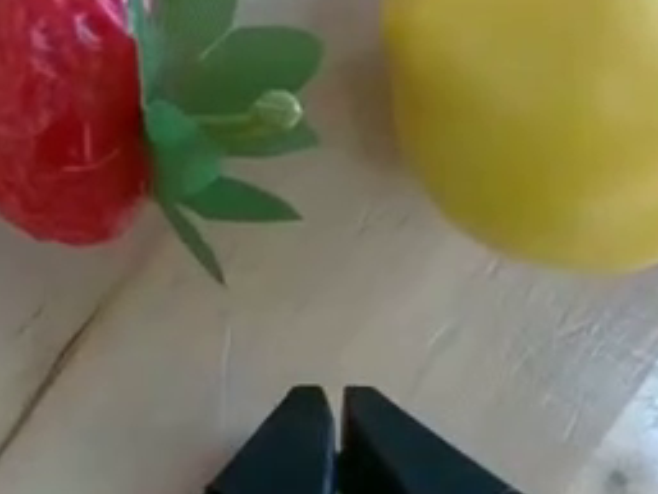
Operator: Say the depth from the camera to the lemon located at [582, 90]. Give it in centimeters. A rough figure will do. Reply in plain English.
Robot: Looks like 10 cm.
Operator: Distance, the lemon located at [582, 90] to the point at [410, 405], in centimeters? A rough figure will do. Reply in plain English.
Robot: It's about 6 cm.
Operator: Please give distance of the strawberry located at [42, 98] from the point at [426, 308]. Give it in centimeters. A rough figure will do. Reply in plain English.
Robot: 7 cm
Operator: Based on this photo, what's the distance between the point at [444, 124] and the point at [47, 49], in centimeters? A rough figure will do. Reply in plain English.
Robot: Estimated: 5 cm.
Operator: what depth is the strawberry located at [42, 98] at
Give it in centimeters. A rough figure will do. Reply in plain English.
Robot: Depth: 9 cm.
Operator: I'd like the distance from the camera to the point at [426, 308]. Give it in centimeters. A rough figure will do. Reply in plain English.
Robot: Its depth is about 14 cm.
